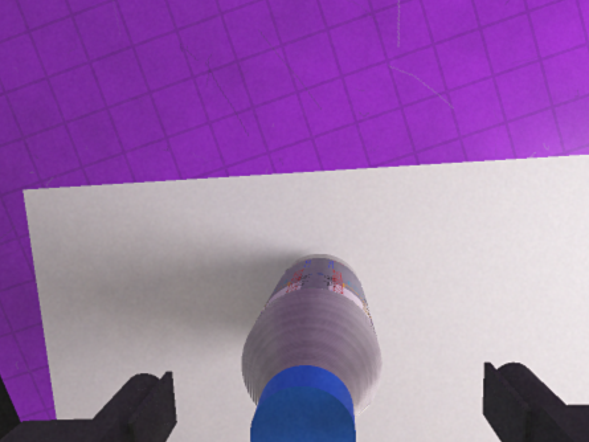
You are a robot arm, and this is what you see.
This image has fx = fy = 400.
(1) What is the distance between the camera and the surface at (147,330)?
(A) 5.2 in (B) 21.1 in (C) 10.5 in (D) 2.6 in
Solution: C
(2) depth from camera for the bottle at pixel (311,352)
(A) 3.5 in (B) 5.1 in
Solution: B
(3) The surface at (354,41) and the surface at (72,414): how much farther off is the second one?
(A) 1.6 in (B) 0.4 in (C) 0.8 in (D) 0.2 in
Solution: A
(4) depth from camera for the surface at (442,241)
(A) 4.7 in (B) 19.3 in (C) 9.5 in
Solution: C
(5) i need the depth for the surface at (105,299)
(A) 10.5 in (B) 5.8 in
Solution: A
